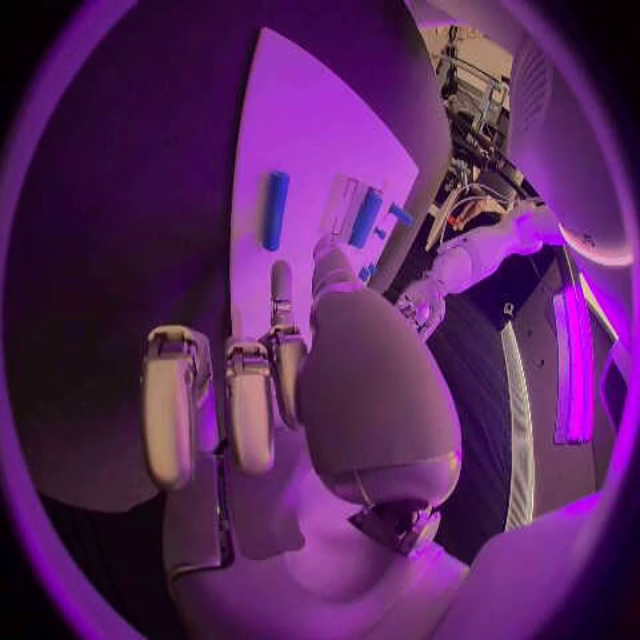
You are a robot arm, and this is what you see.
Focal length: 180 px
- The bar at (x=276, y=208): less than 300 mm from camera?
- yep
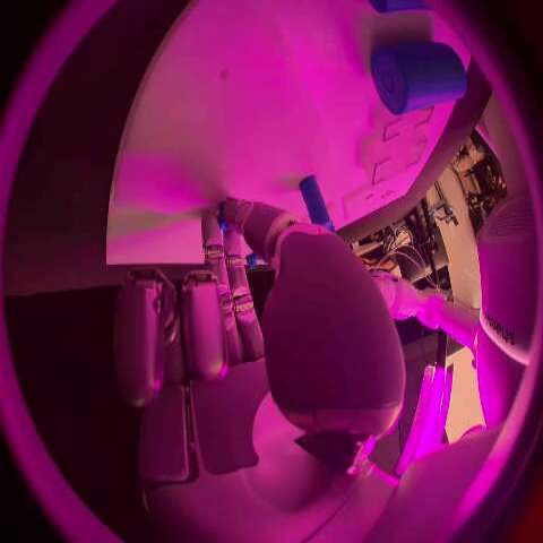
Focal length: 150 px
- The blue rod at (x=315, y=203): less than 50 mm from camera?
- nope
